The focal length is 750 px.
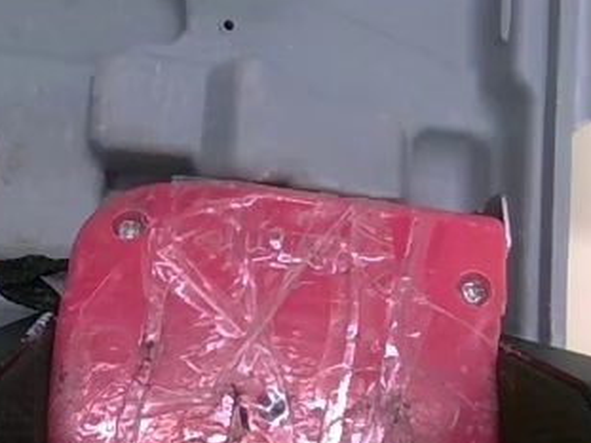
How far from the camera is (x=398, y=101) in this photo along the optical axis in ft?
0.409

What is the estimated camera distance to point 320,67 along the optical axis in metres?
0.122

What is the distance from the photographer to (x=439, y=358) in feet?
0.307

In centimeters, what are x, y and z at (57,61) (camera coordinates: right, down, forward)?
(-3.6, -2.4, 11.2)

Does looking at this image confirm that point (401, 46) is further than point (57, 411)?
Yes

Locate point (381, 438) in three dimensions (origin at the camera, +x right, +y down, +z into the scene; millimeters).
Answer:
(10, 26, 88)

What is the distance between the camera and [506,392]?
0.306 feet

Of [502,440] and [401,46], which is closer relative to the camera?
[502,440]

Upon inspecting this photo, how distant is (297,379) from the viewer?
0.088 m

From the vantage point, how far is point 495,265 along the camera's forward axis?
10.2 centimetres

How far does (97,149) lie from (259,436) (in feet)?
0.164

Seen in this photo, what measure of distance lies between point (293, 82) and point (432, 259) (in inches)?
1.36

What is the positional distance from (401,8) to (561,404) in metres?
0.073

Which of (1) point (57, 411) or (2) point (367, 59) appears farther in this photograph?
(2) point (367, 59)

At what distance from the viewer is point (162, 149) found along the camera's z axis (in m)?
0.109

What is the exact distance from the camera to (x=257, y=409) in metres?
0.086

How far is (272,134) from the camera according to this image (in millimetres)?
109

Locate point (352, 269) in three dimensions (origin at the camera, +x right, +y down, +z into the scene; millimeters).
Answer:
(7, 6, 95)

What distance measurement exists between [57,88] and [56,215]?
2.0 centimetres

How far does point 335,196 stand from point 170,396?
0.118ft

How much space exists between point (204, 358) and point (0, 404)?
0.025 metres
